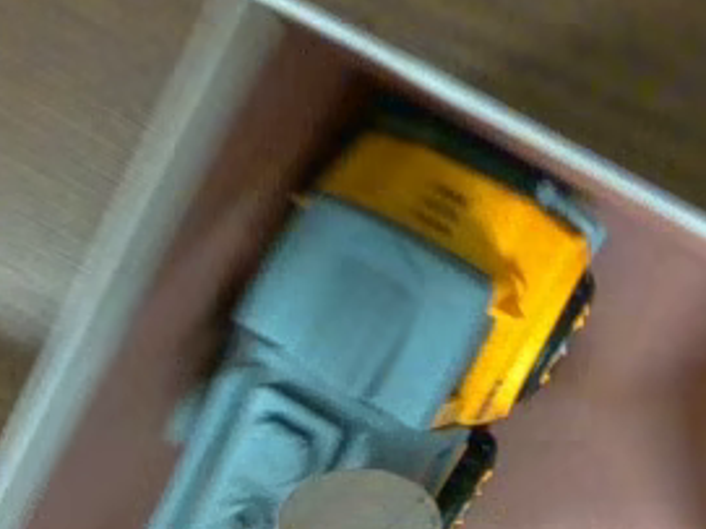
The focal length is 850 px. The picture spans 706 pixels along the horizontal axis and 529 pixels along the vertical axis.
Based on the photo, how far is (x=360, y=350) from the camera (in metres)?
0.15

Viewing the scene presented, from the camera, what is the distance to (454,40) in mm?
214

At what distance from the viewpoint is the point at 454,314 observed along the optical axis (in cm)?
14.4

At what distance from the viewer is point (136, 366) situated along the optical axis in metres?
0.16

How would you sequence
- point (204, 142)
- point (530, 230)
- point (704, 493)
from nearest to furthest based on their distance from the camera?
point (204, 142) < point (530, 230) < point (704, 493)

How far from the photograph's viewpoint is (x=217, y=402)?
154 millimetres

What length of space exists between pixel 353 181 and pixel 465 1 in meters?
0.07

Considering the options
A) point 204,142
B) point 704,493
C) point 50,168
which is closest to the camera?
point 204,142

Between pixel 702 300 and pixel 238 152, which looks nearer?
pixel 238 152

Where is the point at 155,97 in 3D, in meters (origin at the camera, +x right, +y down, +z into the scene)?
(-0.056, -0.047, 0.241)

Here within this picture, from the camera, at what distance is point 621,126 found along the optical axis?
20.1 centimetres

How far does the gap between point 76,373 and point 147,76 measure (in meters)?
0.12

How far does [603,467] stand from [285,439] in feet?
0.29

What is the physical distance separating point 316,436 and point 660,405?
0.297ft

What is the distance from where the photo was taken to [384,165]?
0.556ft

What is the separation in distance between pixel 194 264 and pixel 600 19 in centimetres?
11.3

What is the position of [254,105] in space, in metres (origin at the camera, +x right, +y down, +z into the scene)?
(-0.017, -0.027, 0.147)

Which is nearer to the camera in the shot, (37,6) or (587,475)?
(587,475)

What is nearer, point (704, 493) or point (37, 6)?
point (704, 493)

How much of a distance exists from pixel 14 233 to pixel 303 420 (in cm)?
14.8

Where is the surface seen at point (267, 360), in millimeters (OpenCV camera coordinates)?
(-16, 18, 152)

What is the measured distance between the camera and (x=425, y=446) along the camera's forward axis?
15.3 centimetres

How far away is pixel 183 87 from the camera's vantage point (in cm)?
23.8
